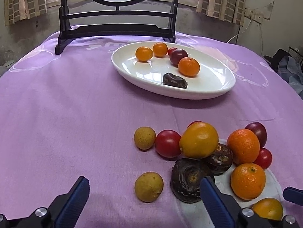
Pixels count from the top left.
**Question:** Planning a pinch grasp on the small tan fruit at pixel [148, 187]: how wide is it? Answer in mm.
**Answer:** 26

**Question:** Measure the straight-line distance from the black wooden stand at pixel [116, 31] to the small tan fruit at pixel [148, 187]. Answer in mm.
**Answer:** 480

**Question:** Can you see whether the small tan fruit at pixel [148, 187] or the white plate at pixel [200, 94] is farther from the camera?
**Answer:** white plate

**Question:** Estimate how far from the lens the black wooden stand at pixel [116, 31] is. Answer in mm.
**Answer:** 435

